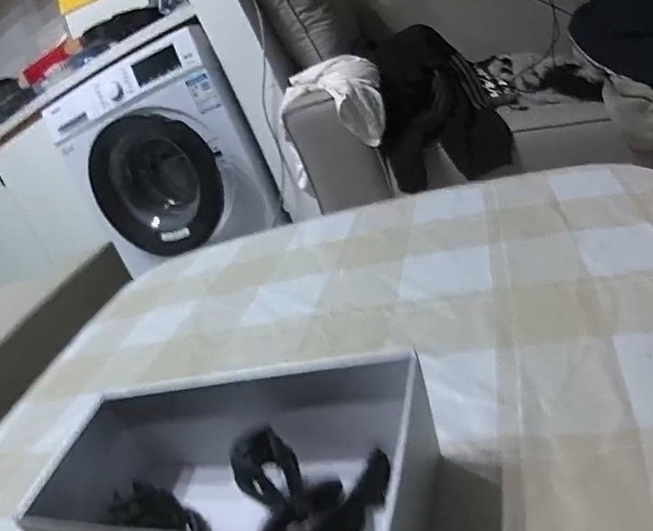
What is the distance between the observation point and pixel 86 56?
1.500 meters

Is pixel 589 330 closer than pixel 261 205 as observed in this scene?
Yes

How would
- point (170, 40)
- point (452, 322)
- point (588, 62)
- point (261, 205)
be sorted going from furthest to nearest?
point (261, 205), point (170, 40), point (588, 62), point (452, 322)

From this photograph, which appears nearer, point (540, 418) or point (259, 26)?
point (540, 418)

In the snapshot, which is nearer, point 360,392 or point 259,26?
point 360,392

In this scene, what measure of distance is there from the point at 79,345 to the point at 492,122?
972 mm

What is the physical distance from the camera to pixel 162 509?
0.676ft

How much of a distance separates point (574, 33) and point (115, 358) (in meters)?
1.296

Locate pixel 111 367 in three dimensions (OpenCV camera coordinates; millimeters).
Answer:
(-204, 94, 456)

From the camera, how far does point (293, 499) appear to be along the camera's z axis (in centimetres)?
20.3

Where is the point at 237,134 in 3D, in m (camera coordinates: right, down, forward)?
(-0.233, -0.372, 1.406)

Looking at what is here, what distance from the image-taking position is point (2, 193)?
173.1 cm

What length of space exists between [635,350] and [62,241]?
1923 millimetres

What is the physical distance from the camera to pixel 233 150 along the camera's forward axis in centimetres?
142.6

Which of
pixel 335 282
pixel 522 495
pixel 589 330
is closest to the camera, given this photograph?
pixel 522 495

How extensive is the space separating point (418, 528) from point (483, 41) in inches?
63.17

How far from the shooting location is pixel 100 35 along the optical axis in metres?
1.431

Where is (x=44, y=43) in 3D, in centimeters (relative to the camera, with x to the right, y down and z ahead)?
(-116.3, -107.4, 191.8)

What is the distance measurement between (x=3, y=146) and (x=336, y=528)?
1.940 metres

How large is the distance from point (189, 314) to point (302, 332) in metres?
0.163

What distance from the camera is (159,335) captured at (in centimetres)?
48.3

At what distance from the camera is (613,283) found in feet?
1.052

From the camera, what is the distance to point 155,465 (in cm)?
28.7
